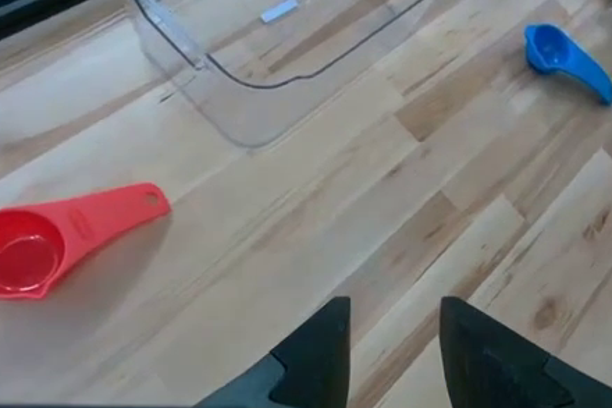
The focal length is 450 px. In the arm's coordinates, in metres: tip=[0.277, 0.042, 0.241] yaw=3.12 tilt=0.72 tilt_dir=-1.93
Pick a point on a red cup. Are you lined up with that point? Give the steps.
Red cup: pixel (36, 244)
Where the gripper would land if lowered vertically: (281, 369)
Error right in the image ≈ -0.175 m
Error up in the image ≈ 0.079 m
Image right, in the arm's axes = (cos(yaw), sin(yaw)) = (cos(3.12), sin(3.12)) = (-1.000, 0.022)
Image up, in the arm's axes = (-sin(yaw), cos(yaw)) = (-0.022, -1.000)
Move = error right * image right + error up * image up = -0.175 * (-1.000, 0.022) + 0.079 * (-0.022, -1.000) = (0.173, -0.083) m
Goal = tip + move = (0.277, 0.042) + (0.173, -0.083) = (0.450, -0.041) m
Length of the move = sqrt(0.173^2 + (-0.083)^2) = 0.192 m
Lined up (within 0.02 m)? 0.192 >= 0.02, so no
